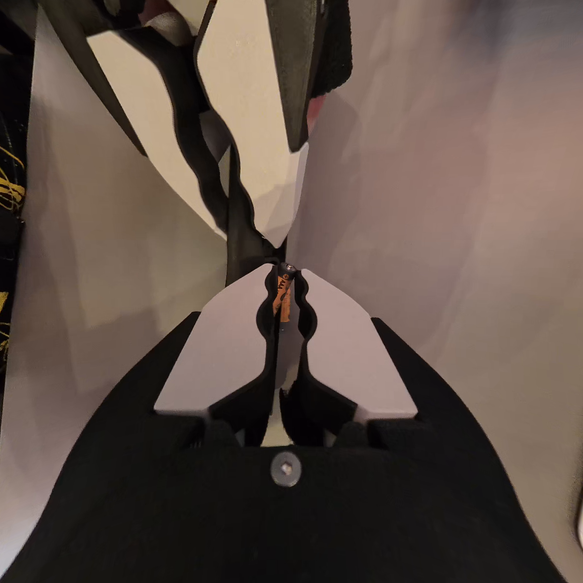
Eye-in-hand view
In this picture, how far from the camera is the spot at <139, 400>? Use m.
It's 0.065 metres away.

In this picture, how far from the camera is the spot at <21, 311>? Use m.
It's 0.251 metres away.

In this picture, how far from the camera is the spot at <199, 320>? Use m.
It's 0.091 metres away.

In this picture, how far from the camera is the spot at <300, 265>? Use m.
It's 0.191 metres away.

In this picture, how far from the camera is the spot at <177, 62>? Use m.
It's 0.091 metres away.

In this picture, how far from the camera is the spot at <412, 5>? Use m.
It's 0.169 metres away.

